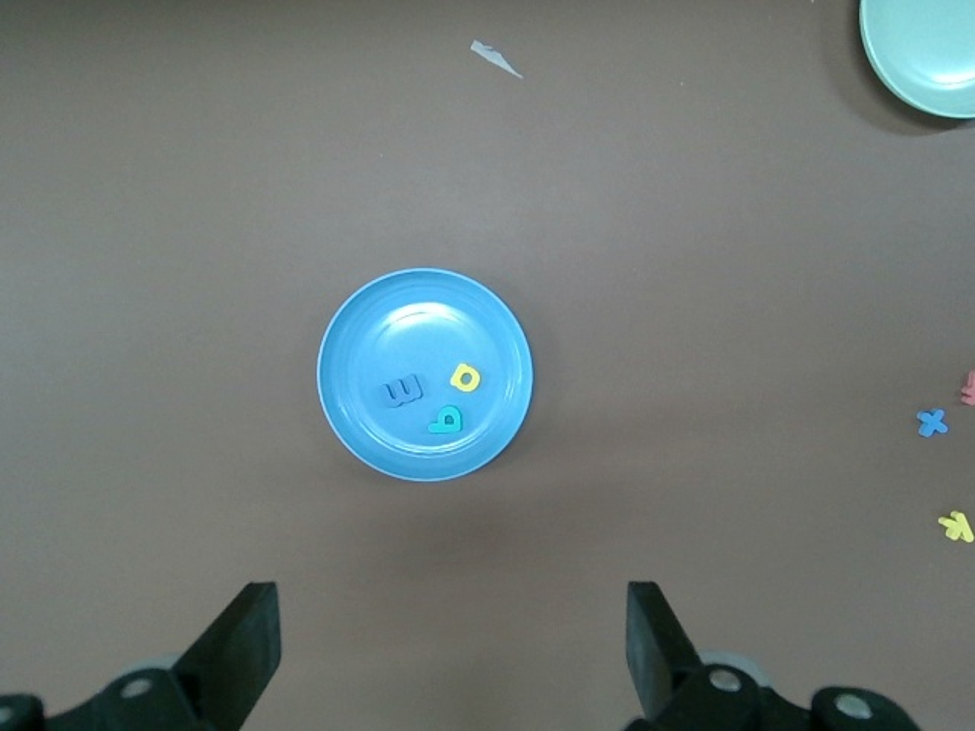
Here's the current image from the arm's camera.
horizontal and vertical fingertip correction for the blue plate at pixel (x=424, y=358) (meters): left by 0.055 and up by 0.040
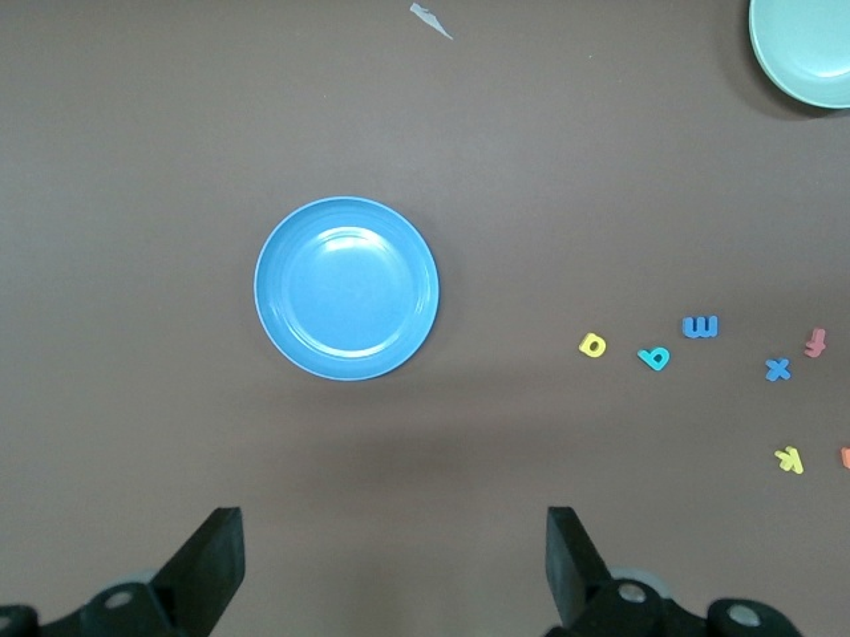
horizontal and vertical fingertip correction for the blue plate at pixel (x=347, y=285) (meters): left by 0.081 and up by 0.069
